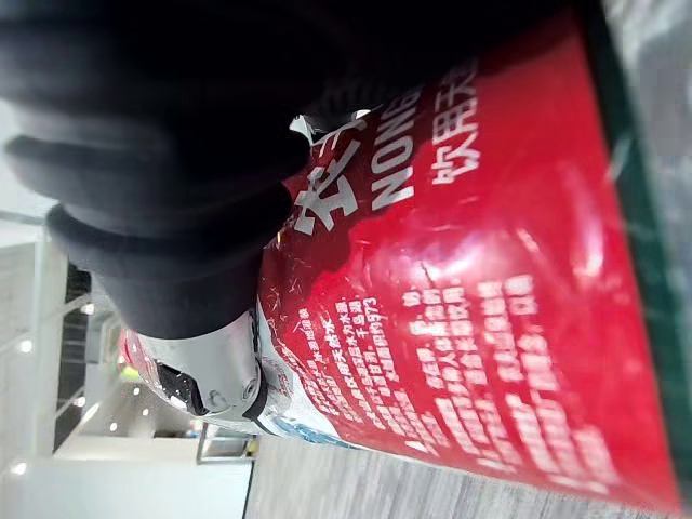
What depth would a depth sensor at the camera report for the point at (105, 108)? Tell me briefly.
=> Close to 40 millimeters.
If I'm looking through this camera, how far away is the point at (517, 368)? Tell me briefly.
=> Somewhere near 40 millimeters.
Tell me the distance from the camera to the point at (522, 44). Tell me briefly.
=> The camera is 43 millimeters from the point at (522, 44).
